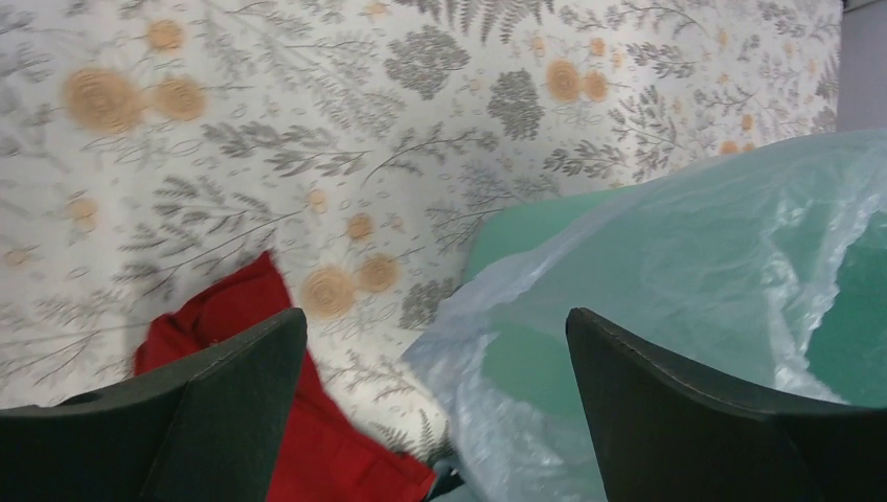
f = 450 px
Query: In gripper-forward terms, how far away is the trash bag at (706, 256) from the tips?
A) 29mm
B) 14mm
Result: A)
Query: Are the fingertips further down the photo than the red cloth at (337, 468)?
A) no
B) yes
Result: A)
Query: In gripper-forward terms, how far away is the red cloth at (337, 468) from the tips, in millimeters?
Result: 7mm
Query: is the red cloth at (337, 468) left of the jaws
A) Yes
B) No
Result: A)
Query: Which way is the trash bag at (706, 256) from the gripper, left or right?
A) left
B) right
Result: B)
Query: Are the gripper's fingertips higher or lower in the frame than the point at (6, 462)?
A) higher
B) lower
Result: A)
